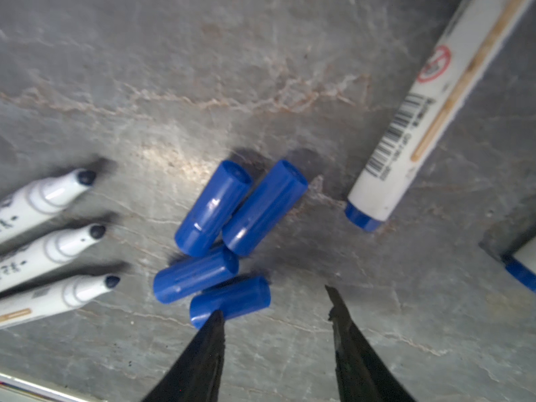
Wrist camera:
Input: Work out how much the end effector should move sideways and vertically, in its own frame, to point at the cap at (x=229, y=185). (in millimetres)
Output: In the gripper frame, pointing the fingers straight at the cap at (x=229, y=185) calls for a shift of 15 mm left and 57 mm up.
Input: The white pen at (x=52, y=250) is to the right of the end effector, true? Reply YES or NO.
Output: NO
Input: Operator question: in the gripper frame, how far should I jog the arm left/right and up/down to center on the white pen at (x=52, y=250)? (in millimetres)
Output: It's 88 mm left and 29 mm up in the gripper's frame.
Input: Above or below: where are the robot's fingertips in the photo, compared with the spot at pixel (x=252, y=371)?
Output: In the photo, the robot's fingertips are above the spot at pixel (x=252, y=371).
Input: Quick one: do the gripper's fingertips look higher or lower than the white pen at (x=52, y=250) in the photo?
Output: The gripper's fingertips are lower in the photo.
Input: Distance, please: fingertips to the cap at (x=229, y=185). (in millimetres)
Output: About 59 mm from the cap at (x=229, y=185).
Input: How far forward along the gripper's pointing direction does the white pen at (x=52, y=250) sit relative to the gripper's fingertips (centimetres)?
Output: Looks like 0.9 cm.
